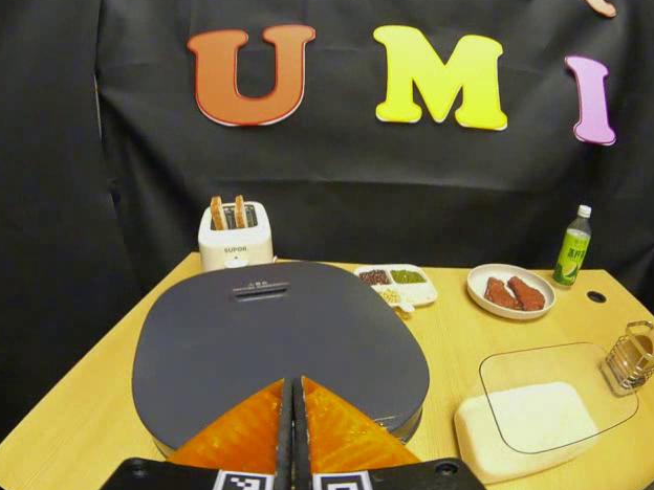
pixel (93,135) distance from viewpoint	689 mm
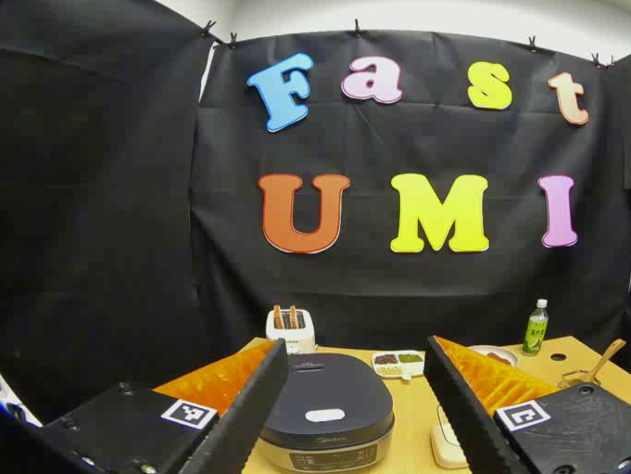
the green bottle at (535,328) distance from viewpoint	626 mm
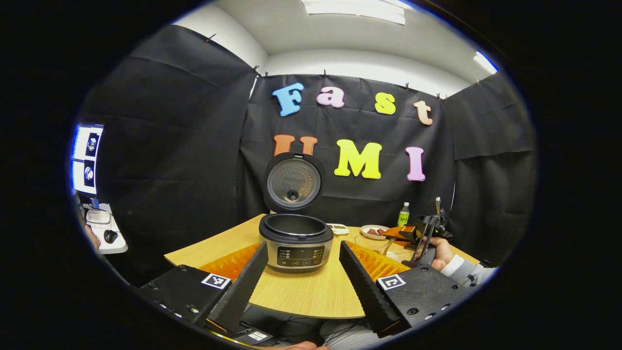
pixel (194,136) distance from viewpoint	738 mm
